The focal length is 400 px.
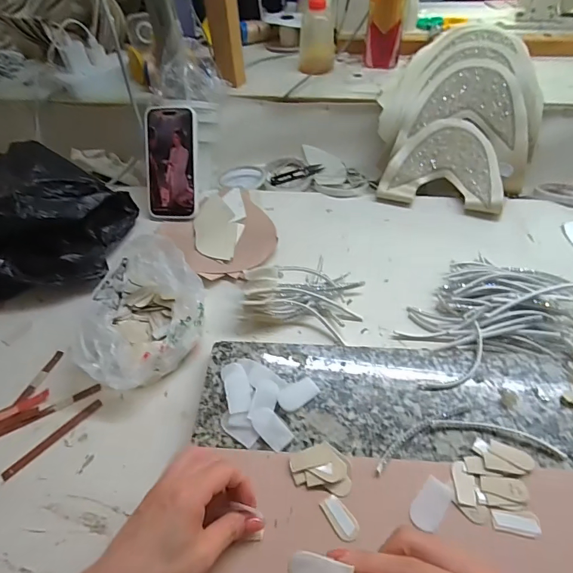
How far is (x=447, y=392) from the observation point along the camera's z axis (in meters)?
0.414

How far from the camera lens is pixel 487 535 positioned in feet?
1.094

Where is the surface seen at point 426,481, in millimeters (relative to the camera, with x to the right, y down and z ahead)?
(124, 174, 358)

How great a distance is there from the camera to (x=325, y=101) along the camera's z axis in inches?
27.69

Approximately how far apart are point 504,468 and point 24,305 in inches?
23.45

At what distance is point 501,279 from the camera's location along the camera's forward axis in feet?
1.629

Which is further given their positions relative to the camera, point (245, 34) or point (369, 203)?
point (245, 34)

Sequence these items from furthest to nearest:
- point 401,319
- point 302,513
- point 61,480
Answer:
point 401,319
point 61,480
point 302,513

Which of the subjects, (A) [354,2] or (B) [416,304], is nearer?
(B) [416,304]

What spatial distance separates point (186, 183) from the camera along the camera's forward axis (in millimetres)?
630

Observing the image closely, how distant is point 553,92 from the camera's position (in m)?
0.688

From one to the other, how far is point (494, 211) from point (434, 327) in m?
0.239

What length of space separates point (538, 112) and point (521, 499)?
57.4 centimetres

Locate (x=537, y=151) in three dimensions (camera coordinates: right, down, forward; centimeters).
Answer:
(41.7, -22.5, 67.0)

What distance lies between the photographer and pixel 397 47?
73.5 cm

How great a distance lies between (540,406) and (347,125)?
52.5 centimetres

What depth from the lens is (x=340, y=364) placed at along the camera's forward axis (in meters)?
0.441

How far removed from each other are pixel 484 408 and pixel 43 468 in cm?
44.7

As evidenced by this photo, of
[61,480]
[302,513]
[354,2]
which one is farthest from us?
[354,2]

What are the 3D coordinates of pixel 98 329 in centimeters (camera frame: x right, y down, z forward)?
(-21.3, 4.9, 45.5)

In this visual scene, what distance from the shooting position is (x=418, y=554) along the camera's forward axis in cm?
23.1

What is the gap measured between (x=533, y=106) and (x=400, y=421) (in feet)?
1.778

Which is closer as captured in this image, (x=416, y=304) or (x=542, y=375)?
(x=542, y=375)
